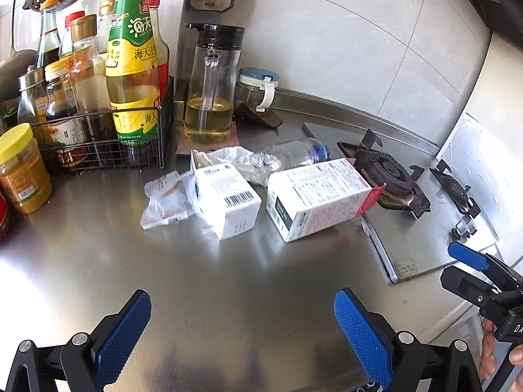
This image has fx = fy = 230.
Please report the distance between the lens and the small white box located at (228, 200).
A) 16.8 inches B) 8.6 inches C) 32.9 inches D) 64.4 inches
B)
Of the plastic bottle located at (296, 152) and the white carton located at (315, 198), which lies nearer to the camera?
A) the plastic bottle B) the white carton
B)
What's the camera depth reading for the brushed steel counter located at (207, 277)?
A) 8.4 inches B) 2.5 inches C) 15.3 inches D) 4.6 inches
A)
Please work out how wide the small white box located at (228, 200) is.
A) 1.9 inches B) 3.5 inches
B)
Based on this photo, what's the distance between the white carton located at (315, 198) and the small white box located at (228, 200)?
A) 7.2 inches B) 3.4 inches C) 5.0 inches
B)
